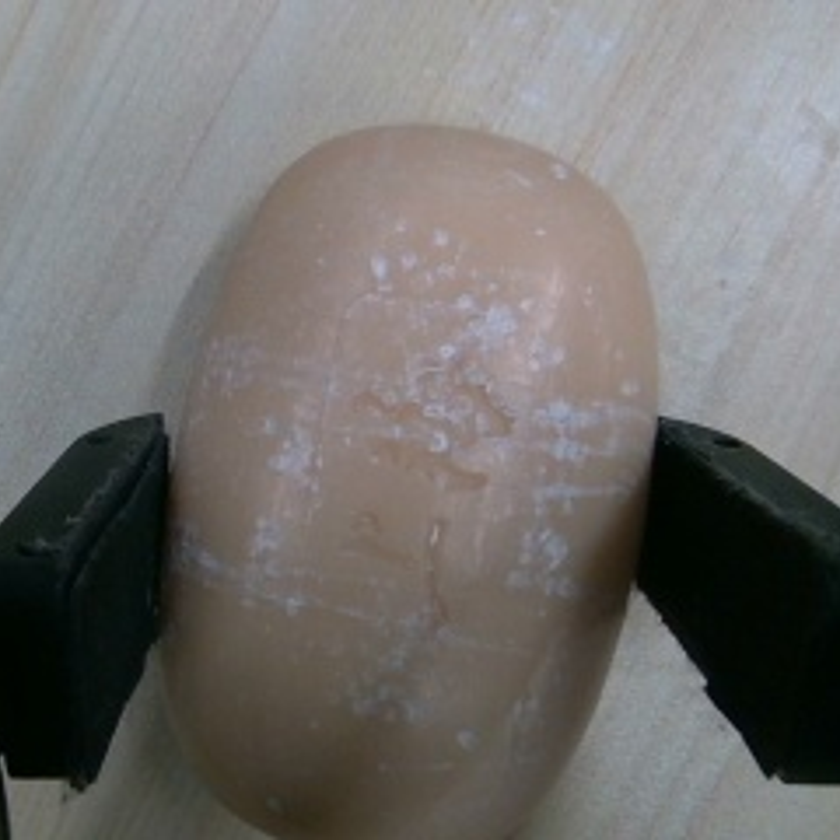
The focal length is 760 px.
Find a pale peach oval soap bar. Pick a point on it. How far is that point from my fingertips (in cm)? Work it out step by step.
Where the fingertips would meet: pixel (401, 470), depth: about 11.4 cm
Pale peach oval soap bar: pixel (421, 425), depth: about 7.4 cm
Forward = object depth - fingertip depth = 7.4 - 11.4 = -4.0 cm
Right of the fingertips: about -0.1 cm
Down from the fingertips: about -0.7 cm
Distance = sqrt(forward^2 + right^2 + down^2) = sqrt((-4.0)^2 + (-0.1)^2 + (-0.7)^2) = 4.1 cm
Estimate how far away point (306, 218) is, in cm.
8.2
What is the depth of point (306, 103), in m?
0.111
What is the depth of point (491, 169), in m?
0.082
